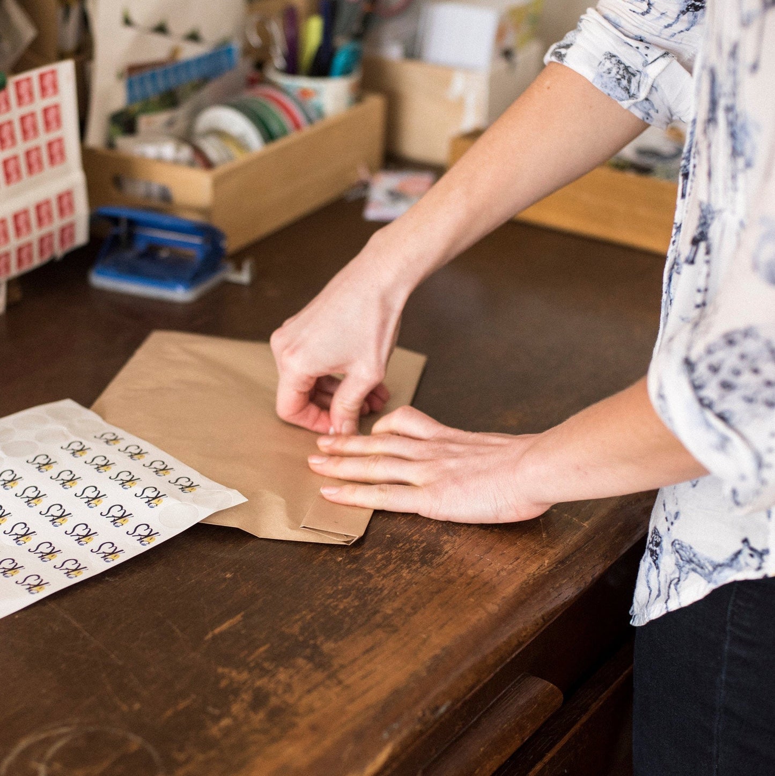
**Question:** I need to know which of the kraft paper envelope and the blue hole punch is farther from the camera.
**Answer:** the blue hole punch

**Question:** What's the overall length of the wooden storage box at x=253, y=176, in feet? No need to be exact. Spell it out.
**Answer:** one foot

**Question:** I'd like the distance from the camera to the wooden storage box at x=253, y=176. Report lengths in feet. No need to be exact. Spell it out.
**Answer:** five feet

